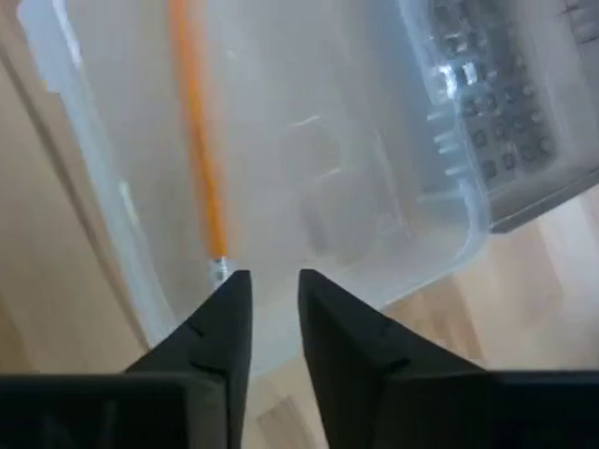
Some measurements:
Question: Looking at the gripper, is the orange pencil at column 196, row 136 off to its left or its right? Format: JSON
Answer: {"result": "left"}

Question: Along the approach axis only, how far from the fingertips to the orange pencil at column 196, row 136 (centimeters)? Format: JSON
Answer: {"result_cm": 6.1}

